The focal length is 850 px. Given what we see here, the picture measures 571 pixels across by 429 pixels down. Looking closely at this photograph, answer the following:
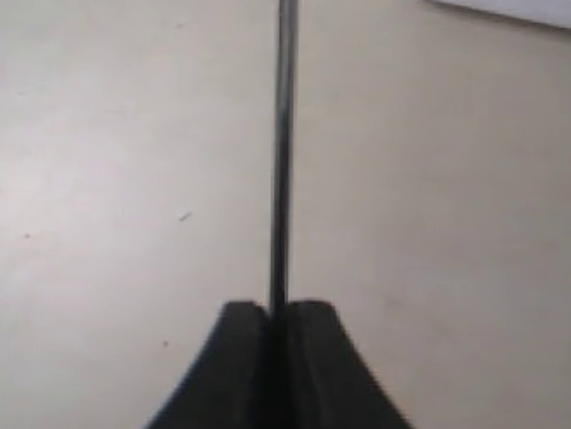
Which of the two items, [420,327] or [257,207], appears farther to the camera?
[257,207]

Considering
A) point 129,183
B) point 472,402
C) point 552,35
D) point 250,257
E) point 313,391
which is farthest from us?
point 129,183

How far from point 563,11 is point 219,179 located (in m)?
0.144

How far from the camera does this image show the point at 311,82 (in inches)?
13.33

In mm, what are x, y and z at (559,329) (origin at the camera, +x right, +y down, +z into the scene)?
(86, 36, 275)

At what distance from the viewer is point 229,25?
1.192 ft

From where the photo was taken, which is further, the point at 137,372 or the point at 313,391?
the point at 137,372

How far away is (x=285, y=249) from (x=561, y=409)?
10.7 centimetres

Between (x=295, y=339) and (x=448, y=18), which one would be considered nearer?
(x=295, y=339)

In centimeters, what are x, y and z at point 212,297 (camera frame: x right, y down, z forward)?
(-2.8, 3.1, 32.8)

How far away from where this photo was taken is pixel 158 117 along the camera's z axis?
364mm

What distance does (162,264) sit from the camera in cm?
34.1

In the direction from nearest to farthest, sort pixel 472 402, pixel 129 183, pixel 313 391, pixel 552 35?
pixel 313 391 < pixel 472 402 < pixel 552 35 < pixel 129 183

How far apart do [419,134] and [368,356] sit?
0.082 meters

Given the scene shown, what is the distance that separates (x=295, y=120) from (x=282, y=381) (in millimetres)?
239

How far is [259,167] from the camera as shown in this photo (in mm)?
337

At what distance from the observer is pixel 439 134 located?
1.017 feet

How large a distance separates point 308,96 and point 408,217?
0.221ft

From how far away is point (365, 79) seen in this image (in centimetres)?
32.9

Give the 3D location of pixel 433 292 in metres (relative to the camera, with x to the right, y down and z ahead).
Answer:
(0.050, 0.026, 0.295)

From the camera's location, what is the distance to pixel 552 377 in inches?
10.71

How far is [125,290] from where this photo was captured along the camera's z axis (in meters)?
0.344

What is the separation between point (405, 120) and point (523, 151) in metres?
0.045
